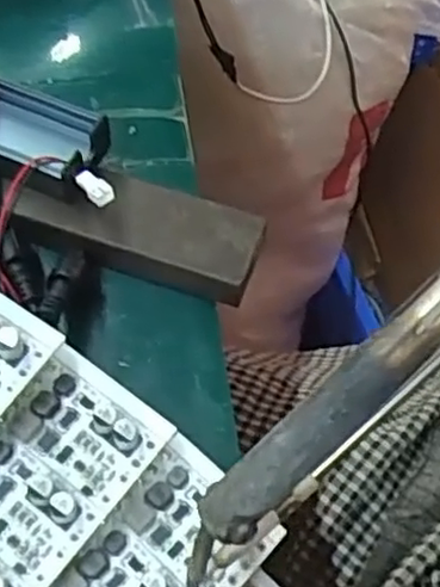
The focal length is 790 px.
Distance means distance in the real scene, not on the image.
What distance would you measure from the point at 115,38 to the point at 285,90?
1.020ft

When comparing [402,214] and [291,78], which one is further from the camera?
[402,214]

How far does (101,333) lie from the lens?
26.1cm

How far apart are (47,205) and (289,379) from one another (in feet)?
0.563

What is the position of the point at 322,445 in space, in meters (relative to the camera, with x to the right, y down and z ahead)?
(0.023, 0.034, 0.174)

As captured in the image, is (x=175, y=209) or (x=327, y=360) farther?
(x=327, y=360)

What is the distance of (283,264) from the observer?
2.592 feet

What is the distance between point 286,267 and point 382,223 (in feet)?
0.989

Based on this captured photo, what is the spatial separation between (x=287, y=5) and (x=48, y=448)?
48.6cm

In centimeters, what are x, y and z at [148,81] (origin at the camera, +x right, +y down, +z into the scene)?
(-2.9, -8.6, 31.7)

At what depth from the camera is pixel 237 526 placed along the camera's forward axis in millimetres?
176

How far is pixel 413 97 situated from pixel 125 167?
0.759 metres

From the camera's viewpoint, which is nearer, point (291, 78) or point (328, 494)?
point (328, 494)

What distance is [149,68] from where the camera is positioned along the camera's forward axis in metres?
0.320

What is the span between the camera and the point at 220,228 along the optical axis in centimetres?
26.4

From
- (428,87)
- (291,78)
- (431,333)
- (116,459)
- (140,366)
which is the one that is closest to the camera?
(431,333)

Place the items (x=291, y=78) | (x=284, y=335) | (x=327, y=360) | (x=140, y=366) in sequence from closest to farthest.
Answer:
(x=140, y=366) < (x=327, y=360) < (x=291, y=78) < (x=284, y=335)

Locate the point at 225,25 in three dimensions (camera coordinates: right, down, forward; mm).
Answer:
(5, -199, 577)

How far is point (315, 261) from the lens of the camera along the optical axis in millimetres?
818

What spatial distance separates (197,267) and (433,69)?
821mm

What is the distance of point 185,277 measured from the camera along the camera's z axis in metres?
0.262

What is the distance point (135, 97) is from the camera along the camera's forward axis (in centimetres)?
31.2

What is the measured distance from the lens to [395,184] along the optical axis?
3.348 ft
